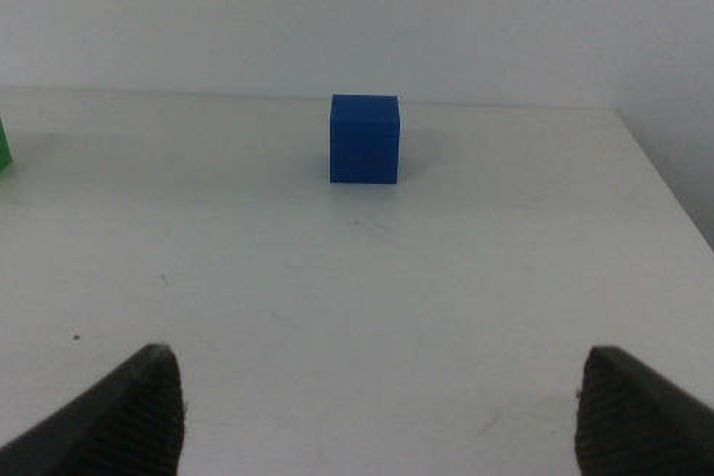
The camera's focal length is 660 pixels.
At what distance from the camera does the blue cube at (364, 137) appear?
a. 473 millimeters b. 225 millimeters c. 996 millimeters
a. 473 millimeters
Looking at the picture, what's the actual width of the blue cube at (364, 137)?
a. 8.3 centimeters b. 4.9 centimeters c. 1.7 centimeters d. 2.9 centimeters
b. 4.9 centimeters
